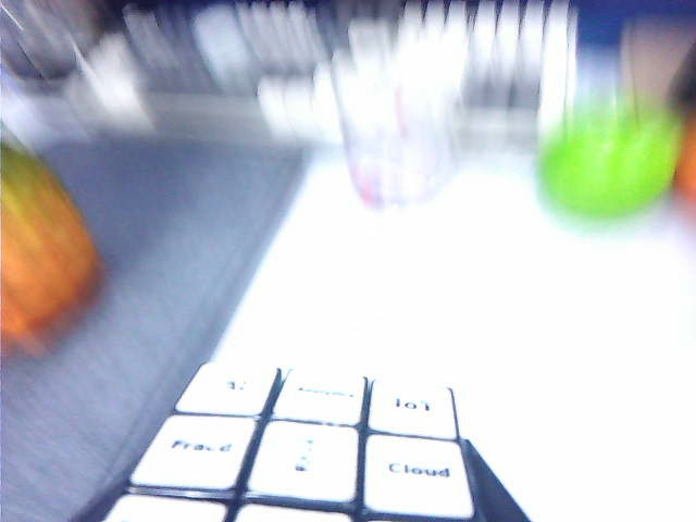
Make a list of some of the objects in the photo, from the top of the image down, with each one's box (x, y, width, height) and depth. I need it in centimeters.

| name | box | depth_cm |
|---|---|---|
| clear plastic cup | [333, 26, 126, 182] | 32.1 |
| green bowl | [540, 102, 142, 115] | 29.2 |
| gray cloth | [2, 139, 299, 383] | 34.9 |
| orange object | [1, 145, 99, 208] | 26.0 |

